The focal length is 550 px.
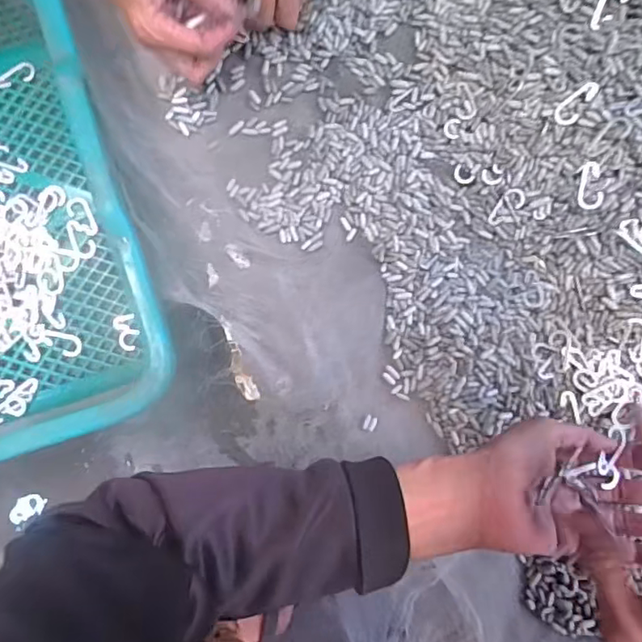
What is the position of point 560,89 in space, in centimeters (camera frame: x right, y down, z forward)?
(19.4, -18.7, 44.7)

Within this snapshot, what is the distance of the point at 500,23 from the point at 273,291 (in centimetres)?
30.6

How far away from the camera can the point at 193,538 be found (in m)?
0.279

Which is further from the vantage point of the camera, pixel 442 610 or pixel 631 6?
pixel 442 610

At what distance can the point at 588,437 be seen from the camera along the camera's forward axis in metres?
0.348

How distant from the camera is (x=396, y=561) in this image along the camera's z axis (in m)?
0.310

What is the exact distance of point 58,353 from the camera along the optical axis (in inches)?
19.64

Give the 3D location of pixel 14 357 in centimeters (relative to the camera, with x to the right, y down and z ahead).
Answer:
(-27.3, 3.3, 49.5)

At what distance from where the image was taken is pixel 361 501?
30.8cm

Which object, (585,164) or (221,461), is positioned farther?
(221,461)

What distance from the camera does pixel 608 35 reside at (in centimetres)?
42.2

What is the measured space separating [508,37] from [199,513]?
1.490ft

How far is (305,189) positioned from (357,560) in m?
0.319

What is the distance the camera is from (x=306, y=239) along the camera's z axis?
1.633ft

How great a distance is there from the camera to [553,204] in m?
0.465

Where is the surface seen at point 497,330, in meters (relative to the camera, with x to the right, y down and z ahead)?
(0.154, 0.008, 0.478)

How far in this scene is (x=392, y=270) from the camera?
0.476 metres

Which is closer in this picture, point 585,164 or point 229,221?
point 585,164

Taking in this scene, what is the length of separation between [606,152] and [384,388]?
0.864 feet

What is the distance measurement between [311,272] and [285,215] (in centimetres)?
5.6

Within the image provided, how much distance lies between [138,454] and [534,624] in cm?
38.1
